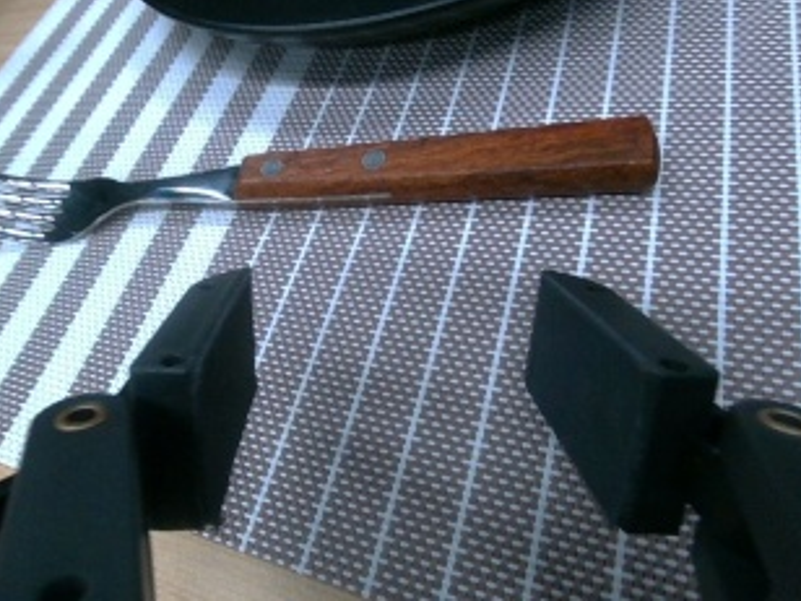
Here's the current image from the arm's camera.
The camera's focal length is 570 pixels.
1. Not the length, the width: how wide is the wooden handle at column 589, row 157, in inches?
0.5 in
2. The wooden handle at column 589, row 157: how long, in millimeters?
98 mm
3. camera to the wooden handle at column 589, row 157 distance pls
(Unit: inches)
4.7 in
